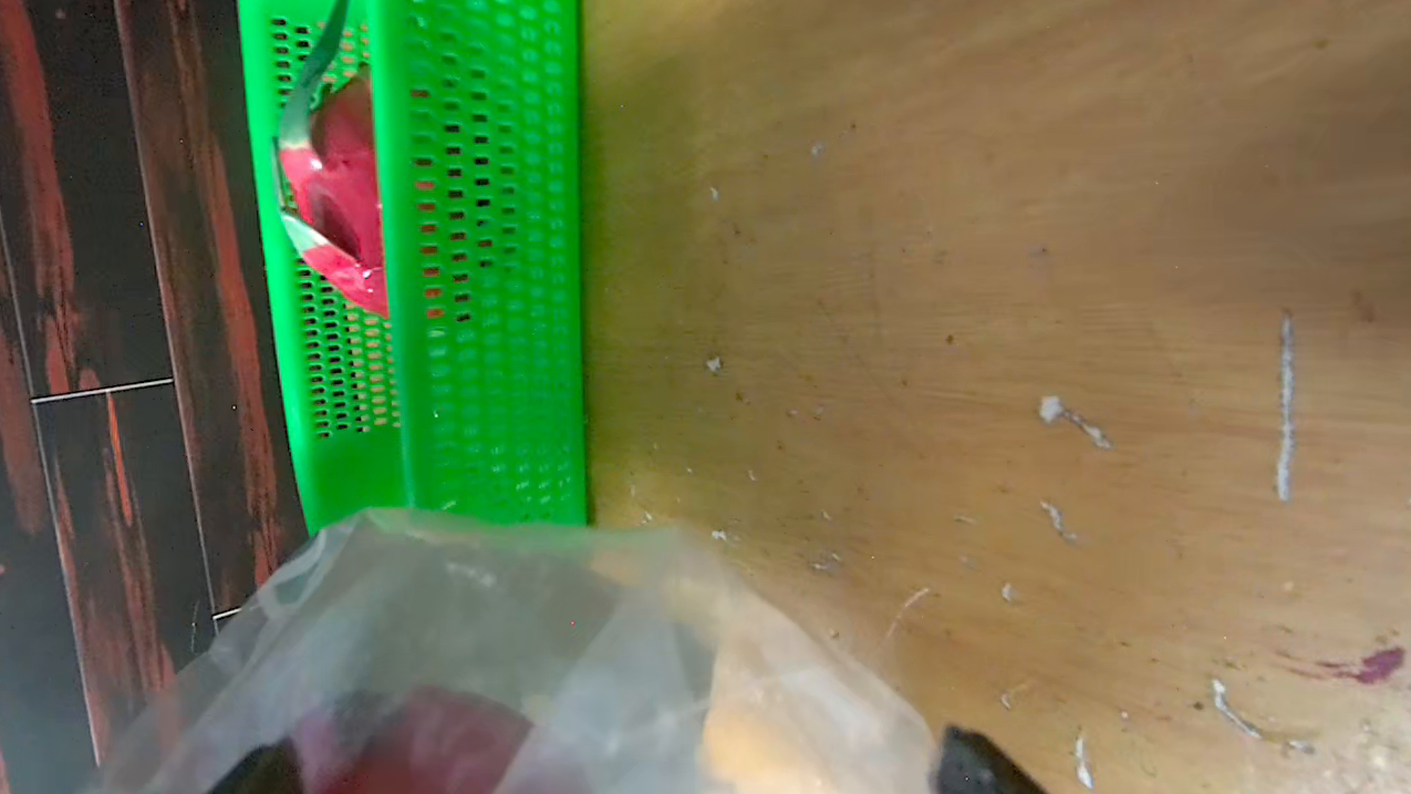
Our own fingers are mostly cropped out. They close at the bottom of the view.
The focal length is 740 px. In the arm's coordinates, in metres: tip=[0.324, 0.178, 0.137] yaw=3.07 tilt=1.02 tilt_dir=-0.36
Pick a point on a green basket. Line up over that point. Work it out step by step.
Green basket: pixel (435, 406)
Spot straight below the gripper: (1106, 532)
Gap right in the picture ≈ -0.191 m
Gap up in the picture ≈ -0.008 m (as if seen from straight overhead; perspective puts the point's pixel above the landing spot)
Picture right, in the arm's axes = (cos(yaw), sin(yaw)) = (cos(3.07), sin(3.07)) = (-0.997, 0.072)
Picture up, in the arm's axes = (-sin(yaw), cos(yaw)) = (-0.072, -0.997)
Move = gap right · picture right + gap up · picture up = -0.191 · (-0.997, 0.072) + (-0.008) · (-0.072, -0.997) = (0.191, -0.006) m
New position = tip + move = (0.324, 0.178) + (0.191, -0.006) = (0.515, 0.172) m
Length of the move = √(0.191² + (-0.006)²) = 0.191 m
Lined up to begin with (within 0.02 m)? 0.191 ≥ 0.02, so no
